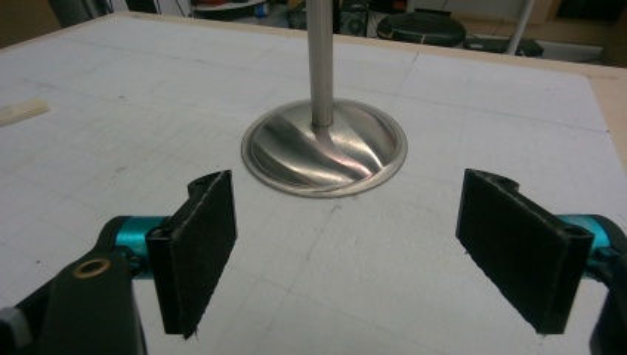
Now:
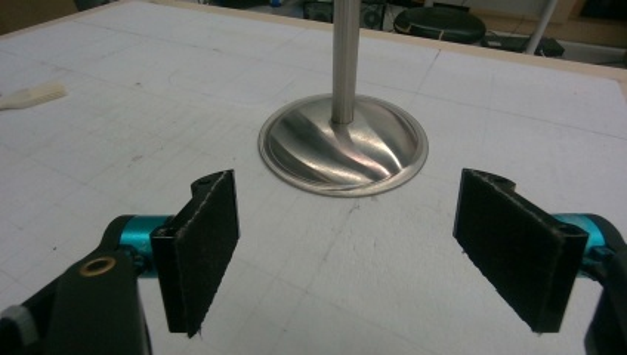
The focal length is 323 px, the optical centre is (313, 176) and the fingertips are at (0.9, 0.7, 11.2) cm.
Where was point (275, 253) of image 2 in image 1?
[259, 255]
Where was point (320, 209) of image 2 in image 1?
[302, 210]
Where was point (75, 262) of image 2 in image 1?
[68, 264]
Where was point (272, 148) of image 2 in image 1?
[255, 154]
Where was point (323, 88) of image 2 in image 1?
[304, 93]
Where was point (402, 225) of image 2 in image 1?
[383, 222]
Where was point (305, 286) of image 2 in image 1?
[288, 285]
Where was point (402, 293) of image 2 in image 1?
[384, 287]
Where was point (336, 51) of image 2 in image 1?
[311, 56]
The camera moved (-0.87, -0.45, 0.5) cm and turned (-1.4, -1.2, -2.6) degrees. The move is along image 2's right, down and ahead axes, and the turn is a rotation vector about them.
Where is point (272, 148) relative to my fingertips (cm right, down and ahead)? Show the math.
Same point in image 1: (255, 154)
Lens distortion: small
Corrected for the turn = (255, 154) rotated by (1.4, 1.2, 2.6) degrees = (263, 144)
Shift in x = 263 - 272 = -9 px, too small to triangulate
Estimated depth ≈ 27.0 cm
Right of the camera = (x - centre x) · depth / focal length = (272 - 313) · 27.0 / 323 = -3.4 cm
Down from the camera = (y - centre y) · depth / focal length = (148 - 176) · 27.0 / 323 = -2.3 cm
From the fingertips = (right, down, depth) - fingertips = (-3.4, -2.3, 27.0) - (0.9, 0.7, 11.2) = (-4.3, -3.0, 15.8) cm
Between the fingers? no
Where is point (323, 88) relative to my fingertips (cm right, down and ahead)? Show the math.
Same point in image 1: (304, 93)
Lens distortion: small
Corrected for the turn = (304, 93) rotated by (1.4, 1.2, 2.6) degrees = (315, 84)
Shift in x = 315 - 323 = -8 px, too small to triangulate
Estimated depth ≈ 35.4 cm
Right of the camera ≈ 1.1 cm
Down from the camera ≈ -9.8 cm
From the fingertips = (right, down, depth) - fingertips = (1.1, -9.8, 35.4) - (0.9, 0.7, 11.2) = (0.2, -10.5, 24.2) cm
Between the fingers? no
